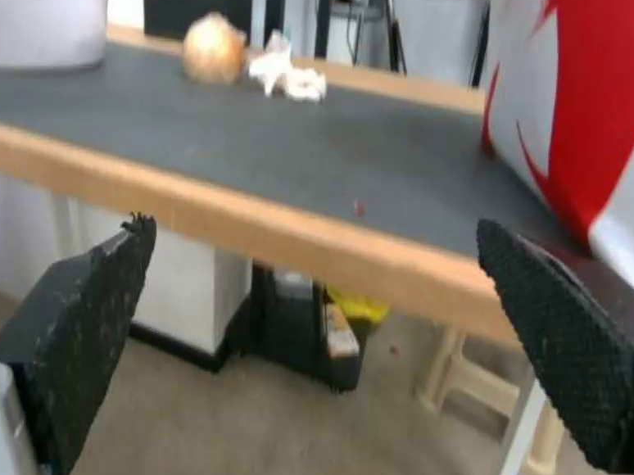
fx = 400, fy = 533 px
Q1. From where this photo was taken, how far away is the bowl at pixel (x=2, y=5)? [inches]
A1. 16.2 in.

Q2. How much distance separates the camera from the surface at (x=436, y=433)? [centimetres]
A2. 118.1 cm.

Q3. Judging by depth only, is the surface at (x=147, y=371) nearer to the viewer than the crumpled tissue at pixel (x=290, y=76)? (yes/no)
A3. No.

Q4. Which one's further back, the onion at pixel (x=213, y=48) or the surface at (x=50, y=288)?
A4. The onion at pixel (x=213, y=48).

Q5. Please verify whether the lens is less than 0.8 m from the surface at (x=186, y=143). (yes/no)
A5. Yes.

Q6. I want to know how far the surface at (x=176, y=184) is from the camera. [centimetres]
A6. 28.4 cm.

